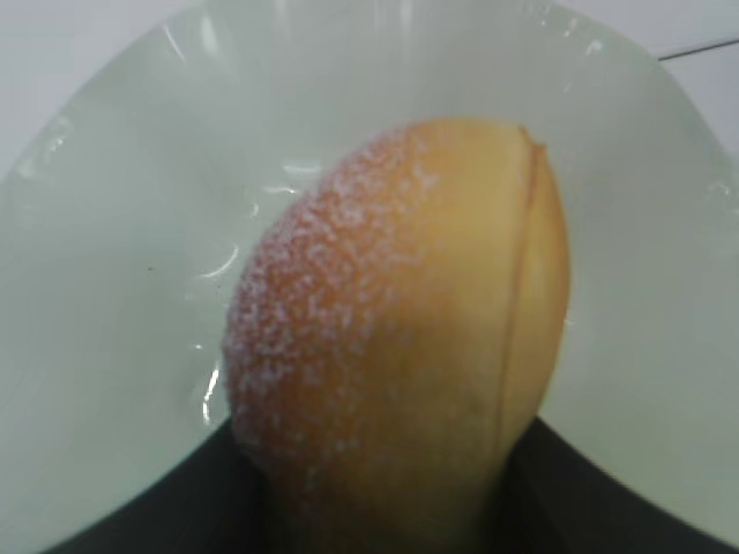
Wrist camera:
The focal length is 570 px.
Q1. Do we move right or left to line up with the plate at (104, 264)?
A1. Looks like left.

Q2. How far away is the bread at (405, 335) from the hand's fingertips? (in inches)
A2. I estimate 1.7 in.

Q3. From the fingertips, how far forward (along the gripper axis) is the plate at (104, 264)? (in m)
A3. Around 0.057 m to go.

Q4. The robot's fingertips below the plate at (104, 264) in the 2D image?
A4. Yes.

